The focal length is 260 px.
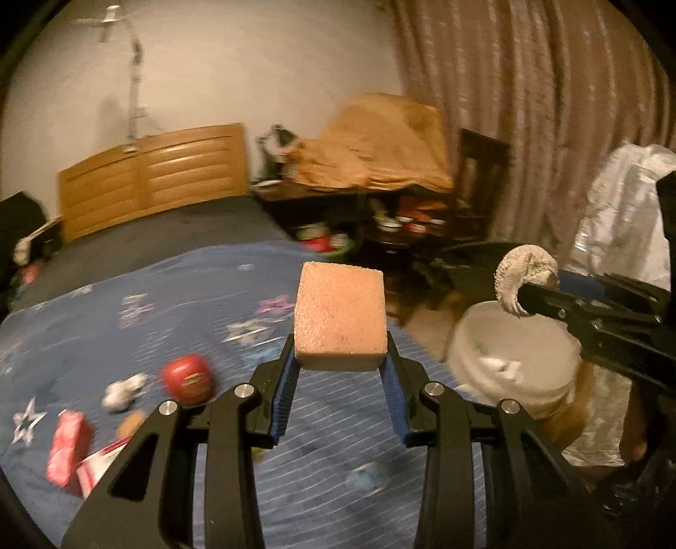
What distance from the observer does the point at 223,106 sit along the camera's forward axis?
1.35 meters

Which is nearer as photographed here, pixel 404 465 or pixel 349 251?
pixel 404 465

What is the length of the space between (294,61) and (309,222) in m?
1.31

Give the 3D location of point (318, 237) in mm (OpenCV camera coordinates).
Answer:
(-113, -211, 1323)

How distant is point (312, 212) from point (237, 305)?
0.93 m

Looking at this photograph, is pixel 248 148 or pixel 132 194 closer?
pixel 132 194

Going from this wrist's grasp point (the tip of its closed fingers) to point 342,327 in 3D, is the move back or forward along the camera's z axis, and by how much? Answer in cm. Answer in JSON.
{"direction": "back", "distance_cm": 2.5}

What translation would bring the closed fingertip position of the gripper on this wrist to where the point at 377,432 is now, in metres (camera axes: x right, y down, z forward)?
(0.043, 0.142, 0.130)

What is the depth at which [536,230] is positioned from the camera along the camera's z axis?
1.02 metres

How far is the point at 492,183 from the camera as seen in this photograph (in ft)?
3.75

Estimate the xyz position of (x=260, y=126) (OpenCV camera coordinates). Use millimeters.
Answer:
(-564, -1074, 1545)

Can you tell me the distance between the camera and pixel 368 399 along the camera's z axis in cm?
30.7

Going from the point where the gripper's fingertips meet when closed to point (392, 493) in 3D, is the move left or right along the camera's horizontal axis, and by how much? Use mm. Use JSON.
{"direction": "right", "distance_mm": 52}

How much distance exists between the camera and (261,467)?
8.80 inches

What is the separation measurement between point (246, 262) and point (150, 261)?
424 mm

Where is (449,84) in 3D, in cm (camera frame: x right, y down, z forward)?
(70.5, -126.8, 122.6)

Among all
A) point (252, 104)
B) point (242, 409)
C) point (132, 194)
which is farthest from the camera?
point (252, 104)

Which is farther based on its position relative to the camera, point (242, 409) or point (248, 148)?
point (248, 148)

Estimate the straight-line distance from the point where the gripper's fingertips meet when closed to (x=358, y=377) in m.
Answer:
0.24

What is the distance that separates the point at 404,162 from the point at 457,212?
418 millimetres

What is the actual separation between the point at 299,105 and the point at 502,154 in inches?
55.66

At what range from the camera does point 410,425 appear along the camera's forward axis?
66 mm

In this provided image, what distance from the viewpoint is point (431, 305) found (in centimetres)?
142.3

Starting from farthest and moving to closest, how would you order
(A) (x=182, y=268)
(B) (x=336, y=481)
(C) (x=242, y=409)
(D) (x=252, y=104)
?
(D) (x=252, y=104), (A) (x=182, y=268), (B) (x=336, y=481), (C) (x=242, y=409)

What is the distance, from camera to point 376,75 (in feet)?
5.55

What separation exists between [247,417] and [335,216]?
1.39 meters

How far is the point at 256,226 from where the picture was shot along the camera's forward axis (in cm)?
106.5
